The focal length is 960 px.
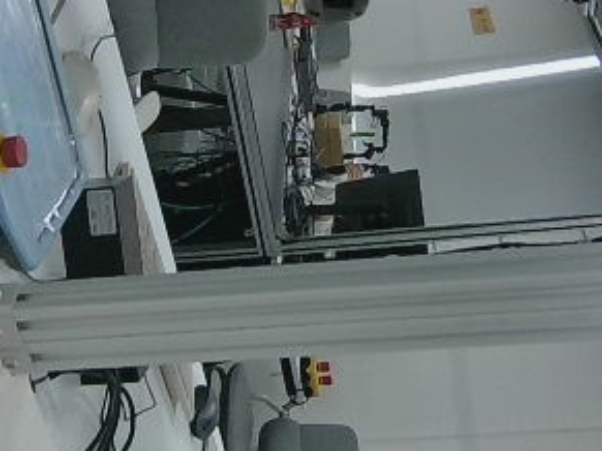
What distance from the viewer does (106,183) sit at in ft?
4.00

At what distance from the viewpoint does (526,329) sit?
0.67 meters

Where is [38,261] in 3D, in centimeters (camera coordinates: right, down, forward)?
(-27.3, 3.8, 98.2)

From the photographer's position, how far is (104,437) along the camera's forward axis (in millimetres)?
1071

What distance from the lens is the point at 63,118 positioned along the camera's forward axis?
1106mm

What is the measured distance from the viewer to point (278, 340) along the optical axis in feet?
2.31

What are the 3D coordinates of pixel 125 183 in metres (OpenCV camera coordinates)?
(-0.225, -0.054, 1.211)

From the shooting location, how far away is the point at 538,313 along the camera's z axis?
0.67m

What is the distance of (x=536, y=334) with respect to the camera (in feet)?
2.22

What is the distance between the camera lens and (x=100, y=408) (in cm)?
126.3

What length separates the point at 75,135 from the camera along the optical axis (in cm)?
113.9
